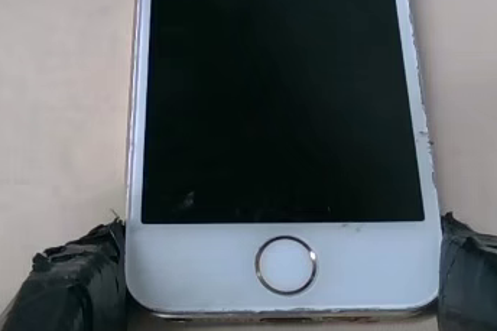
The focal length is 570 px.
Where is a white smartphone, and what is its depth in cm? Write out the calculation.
Pixel: (282, 198)
Edge pixels: (133, 88), (419, 88)
Span in pixels = 419 − 133 = 286 px
True span ≈ 5.2 cm
Distance = focal length × true span ÷ span in pixels = 570 × 5.2 ÷ 286 = 10.4 cm
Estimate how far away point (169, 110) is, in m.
0.102
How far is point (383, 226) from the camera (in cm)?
9.5
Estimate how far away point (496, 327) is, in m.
0.073
